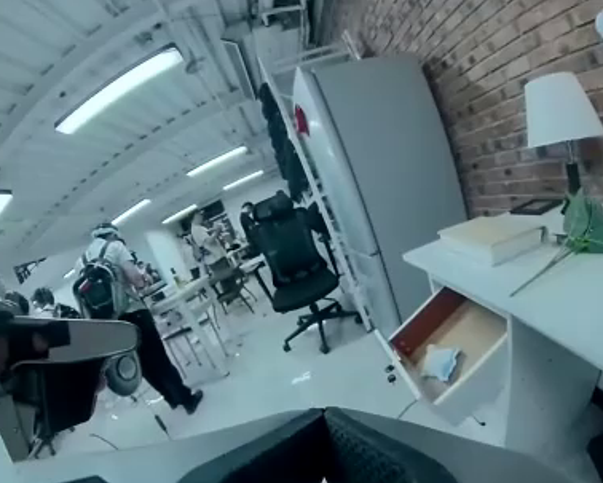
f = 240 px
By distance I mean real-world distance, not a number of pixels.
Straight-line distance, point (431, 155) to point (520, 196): 16.7 inches.
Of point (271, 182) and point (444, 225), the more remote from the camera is point (271, 182).
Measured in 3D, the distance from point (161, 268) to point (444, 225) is 178.4 inches.
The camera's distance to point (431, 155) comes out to 39.3 inches.
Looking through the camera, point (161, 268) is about 164.3 inches away.
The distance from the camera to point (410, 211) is 40.2 inches.
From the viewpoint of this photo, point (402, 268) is 41.1 inches away.
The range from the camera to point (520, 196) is 29.1 inches.
